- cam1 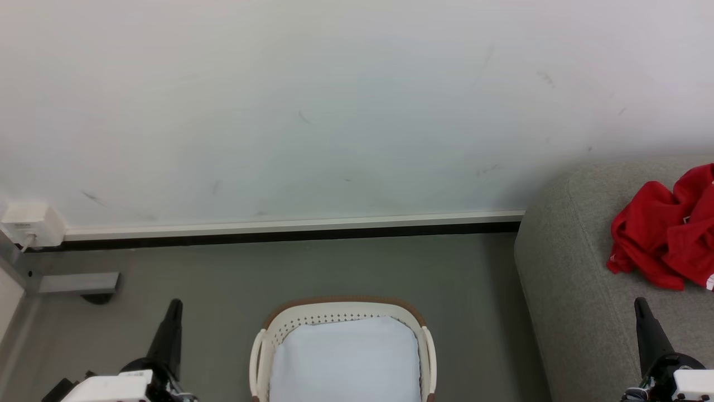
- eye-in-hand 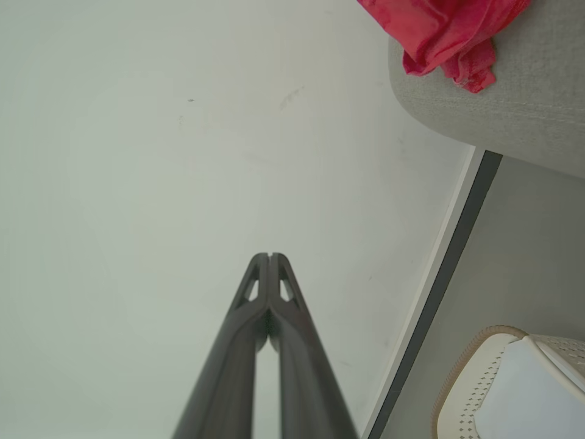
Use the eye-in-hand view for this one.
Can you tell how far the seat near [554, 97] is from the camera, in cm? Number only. 18.3
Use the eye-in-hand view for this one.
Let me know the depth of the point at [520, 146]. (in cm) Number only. 24.8
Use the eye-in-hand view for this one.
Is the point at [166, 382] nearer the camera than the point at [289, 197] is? No
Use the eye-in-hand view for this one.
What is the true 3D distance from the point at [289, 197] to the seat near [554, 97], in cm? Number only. 43.6
